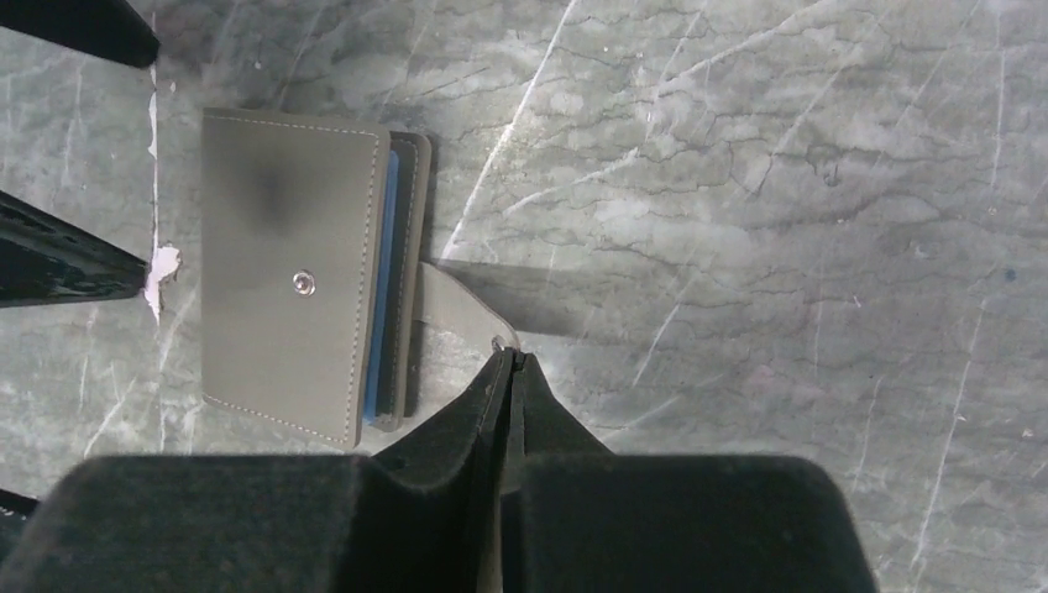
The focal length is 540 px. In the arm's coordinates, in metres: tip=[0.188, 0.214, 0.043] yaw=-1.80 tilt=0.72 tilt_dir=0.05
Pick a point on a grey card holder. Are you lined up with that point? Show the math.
Grey card holder: at (318, 287)
Spot straight below the gripper: (542, 330)
Offset right in the image: about -0.068 m
Offset up in the image: about 0.017 m
Image right, in the arm's axes = (cos(yaw), sin(yaw)) = (cos(-1.80), sin(-1.80)) = (-0.227, -0.974)
Image up, in the arm's axes = (-sin(yaw), cos(yaw)) = (0.974, -0.227)
Move = offset right * image right + offset up * image up = -0.068 * (-0.227, -0.974) + 0.017 * (0.974, -0.227) = (0.032, 0.062) m
Target = tip + move = (0.188, 0.214) + (0.032, 0.062) = (0.220, 0.276) m
Length of the move = sqrt(0.032^2 + 0.062^2) = 0.070 m
Lined up (within 0.02 m)? 0.070 >= 0.02, so no
